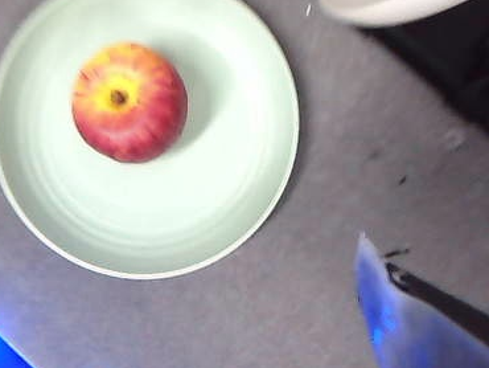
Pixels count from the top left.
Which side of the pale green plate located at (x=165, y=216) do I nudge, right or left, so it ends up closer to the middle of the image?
left
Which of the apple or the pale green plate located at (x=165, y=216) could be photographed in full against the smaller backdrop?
the apple
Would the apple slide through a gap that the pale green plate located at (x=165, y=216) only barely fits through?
yes
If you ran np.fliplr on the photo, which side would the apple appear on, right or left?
right
